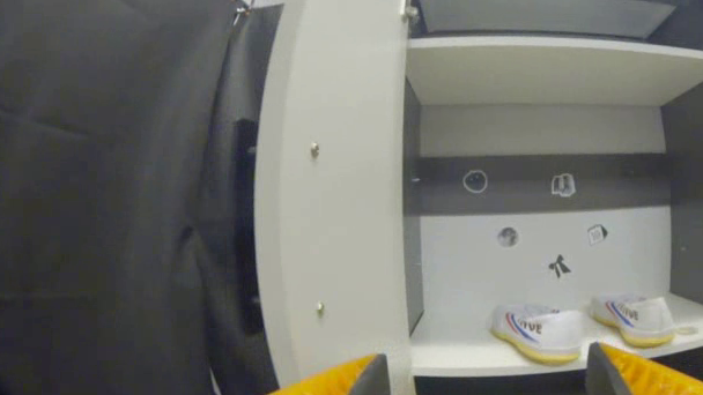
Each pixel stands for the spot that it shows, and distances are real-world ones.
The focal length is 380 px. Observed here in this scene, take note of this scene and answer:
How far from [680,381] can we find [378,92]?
33.6 cm

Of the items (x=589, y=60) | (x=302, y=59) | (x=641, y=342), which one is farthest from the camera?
(x=589, y=60)

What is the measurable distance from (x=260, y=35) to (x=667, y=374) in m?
1.357

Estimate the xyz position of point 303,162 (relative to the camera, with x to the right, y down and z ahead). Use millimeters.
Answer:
(-26, -20, 194)

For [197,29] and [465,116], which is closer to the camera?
[465,116]

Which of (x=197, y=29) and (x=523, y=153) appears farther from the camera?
(x=197, y=29)

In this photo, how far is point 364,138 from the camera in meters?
0.304

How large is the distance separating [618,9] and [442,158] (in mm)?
498

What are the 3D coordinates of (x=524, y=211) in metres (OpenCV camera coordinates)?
(0.327, 0.035, 0.650)

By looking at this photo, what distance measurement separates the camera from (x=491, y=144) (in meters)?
0.671

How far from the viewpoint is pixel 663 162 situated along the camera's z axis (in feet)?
1.822

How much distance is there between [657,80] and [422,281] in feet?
2.034

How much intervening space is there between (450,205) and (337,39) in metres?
0.528

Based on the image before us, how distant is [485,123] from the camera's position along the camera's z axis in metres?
0.676

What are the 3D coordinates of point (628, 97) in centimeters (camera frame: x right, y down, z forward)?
(51.6, -22.2, 53.6)

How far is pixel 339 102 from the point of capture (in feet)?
0.795

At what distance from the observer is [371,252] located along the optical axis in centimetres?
32.1

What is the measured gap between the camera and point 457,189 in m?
0.691

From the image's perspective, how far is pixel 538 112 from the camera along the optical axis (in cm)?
64.3

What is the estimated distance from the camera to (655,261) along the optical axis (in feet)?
1.835

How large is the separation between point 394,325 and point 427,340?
0.685 ft

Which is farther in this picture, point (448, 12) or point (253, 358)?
point (253, 358)

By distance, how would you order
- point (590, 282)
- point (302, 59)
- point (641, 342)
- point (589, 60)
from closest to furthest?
1. point (302, 59)
2. point (641, 342)
3. point (589, 60)
4. point (590, 282)
